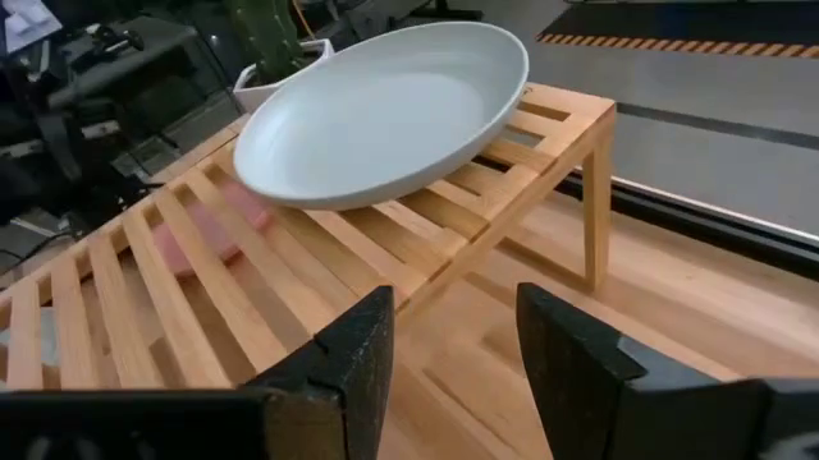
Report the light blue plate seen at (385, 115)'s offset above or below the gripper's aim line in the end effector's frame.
up 1.2 in

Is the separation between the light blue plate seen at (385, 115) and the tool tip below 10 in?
yes

